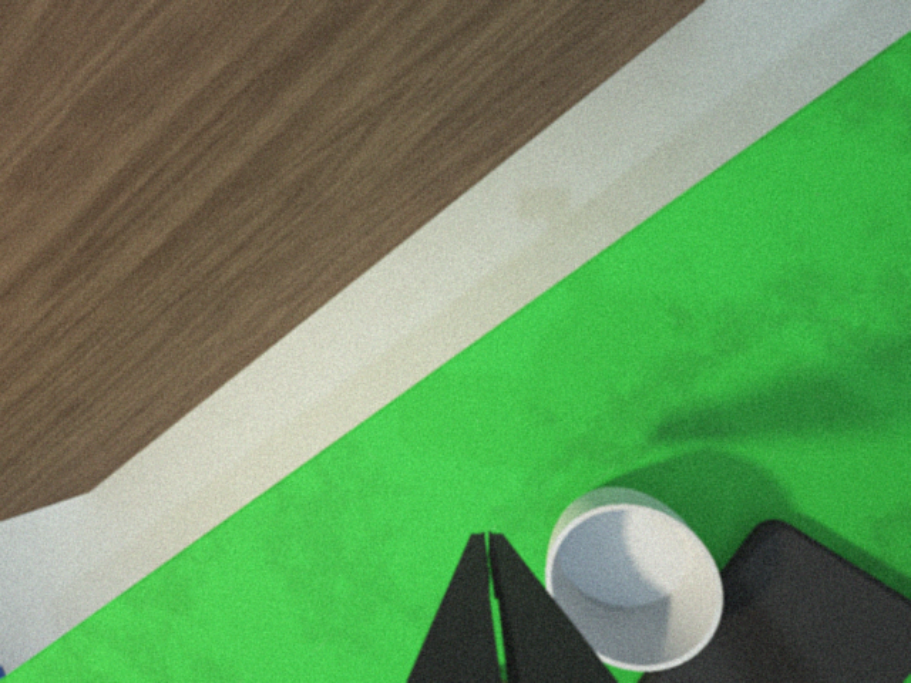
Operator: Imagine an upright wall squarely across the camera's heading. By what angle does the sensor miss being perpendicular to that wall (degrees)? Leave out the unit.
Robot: 13
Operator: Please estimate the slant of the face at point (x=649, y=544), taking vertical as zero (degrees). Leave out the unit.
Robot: 90
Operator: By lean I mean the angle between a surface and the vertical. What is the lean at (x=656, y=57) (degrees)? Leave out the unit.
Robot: 90
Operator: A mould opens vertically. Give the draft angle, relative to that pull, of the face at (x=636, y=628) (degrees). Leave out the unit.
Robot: 9
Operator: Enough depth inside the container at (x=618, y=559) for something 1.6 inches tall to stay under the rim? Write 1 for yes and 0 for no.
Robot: 0
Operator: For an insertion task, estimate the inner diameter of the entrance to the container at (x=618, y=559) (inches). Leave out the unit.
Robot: 2.3
